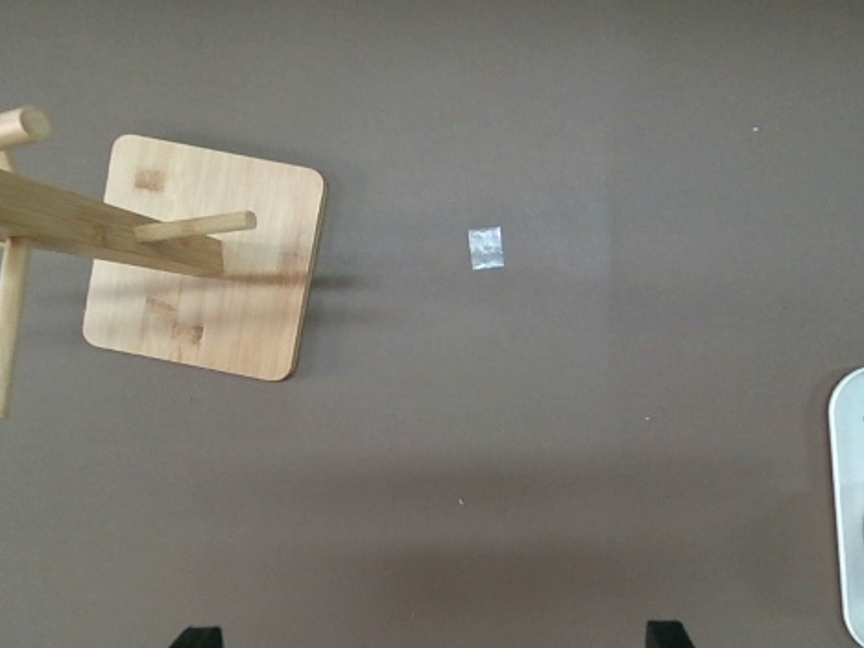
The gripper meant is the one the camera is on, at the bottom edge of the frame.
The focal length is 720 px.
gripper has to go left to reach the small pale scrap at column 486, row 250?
no
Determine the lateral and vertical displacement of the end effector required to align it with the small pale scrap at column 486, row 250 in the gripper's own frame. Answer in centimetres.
right by 1.1 / up by 11.8
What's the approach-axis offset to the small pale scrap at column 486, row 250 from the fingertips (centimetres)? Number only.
37.6
